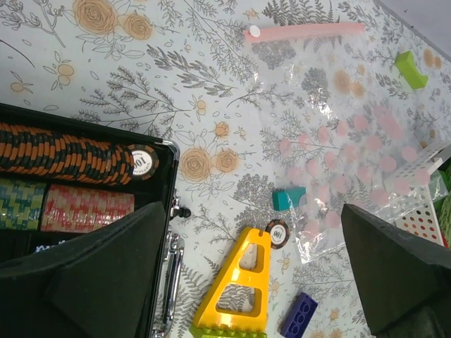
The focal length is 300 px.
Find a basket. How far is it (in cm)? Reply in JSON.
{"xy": [419, 223], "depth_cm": 51.4}
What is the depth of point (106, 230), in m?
0.10
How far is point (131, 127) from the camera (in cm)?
31.7
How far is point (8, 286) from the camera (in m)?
0.06
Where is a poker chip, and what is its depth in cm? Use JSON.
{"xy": [277, 229], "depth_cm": 41.4}
